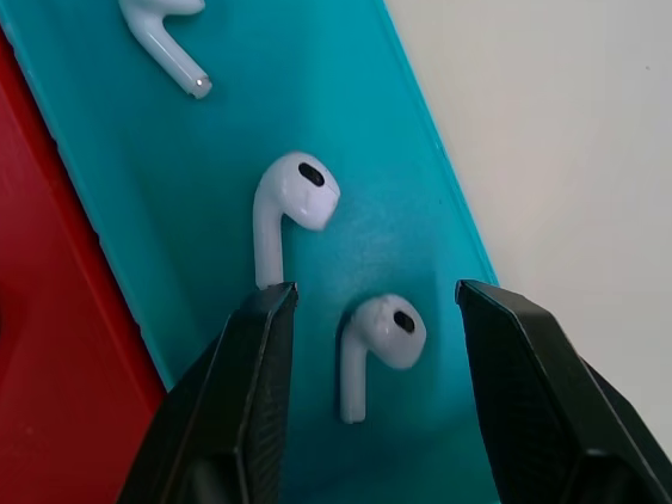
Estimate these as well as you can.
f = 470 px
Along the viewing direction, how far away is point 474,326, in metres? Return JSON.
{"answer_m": 0.087}
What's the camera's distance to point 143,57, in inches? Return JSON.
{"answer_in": 4.0}
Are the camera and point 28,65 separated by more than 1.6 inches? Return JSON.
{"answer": true}
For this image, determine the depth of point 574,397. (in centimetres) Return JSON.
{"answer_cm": 6.0}
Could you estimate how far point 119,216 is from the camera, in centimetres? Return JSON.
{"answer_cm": 9.2}
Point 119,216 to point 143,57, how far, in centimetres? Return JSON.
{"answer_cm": 3.7}
